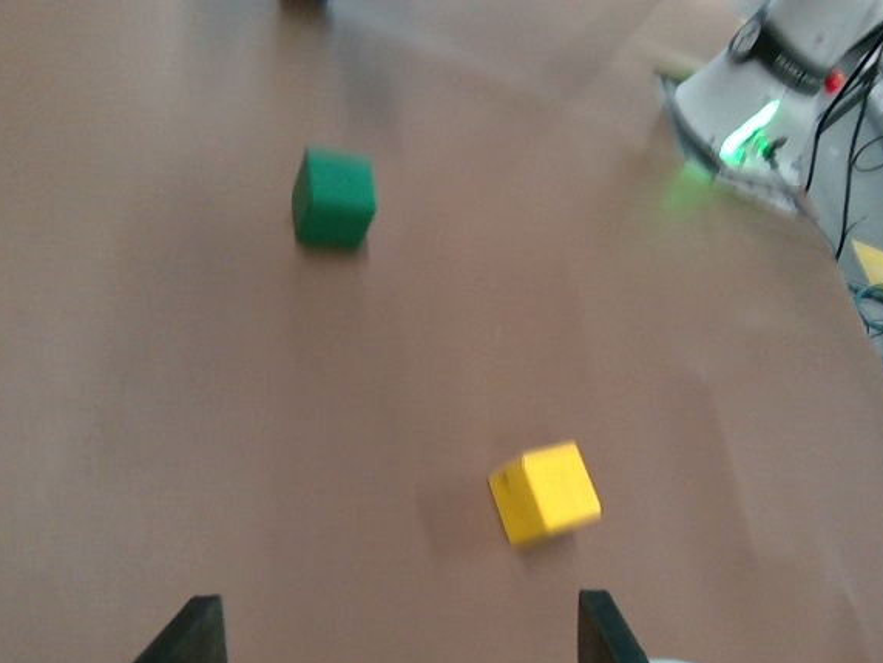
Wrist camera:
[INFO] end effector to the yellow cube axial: 8.7 in
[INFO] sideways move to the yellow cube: 3.0 in to the right
